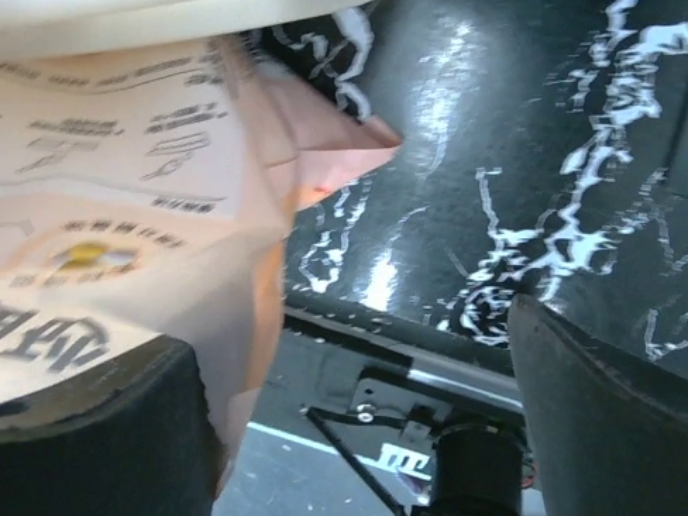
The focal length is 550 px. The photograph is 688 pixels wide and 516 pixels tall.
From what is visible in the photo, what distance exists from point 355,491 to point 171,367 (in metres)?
0.445

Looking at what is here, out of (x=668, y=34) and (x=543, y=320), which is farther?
(x=668, y=34)

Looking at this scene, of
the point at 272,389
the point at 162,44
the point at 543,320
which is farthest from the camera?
the point at 272,389

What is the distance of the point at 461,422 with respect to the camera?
0.392 metres

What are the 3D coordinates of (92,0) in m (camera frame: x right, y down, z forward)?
(-0.072, -0.074, 0.160)

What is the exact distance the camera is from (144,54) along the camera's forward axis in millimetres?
209

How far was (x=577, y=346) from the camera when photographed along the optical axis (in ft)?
0.332

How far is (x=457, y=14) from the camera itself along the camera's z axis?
241 millimetres

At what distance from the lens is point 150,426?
91mm

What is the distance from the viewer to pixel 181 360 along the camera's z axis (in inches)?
4.07

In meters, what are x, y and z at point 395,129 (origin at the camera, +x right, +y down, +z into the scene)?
(0.027, -0.067, 0.283)

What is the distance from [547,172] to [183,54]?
181 millimetres

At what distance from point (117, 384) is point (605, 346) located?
86 millimetres

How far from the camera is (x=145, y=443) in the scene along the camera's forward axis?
0.090m

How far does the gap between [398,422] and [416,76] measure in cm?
25.7

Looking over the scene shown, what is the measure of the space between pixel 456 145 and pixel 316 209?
93mm

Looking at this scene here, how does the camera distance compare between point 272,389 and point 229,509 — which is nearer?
point 272,389

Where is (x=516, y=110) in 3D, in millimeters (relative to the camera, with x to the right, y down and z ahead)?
(84, -72, 261)

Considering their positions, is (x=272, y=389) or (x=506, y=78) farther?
(x=272, y=389)

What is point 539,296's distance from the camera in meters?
0.326

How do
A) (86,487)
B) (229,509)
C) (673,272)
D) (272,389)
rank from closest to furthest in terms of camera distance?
1. (86,487)
2. (673,272)
3. (272,389)
4. (229,509)

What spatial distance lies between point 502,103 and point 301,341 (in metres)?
0.221

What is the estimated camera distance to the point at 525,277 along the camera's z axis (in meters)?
0.319
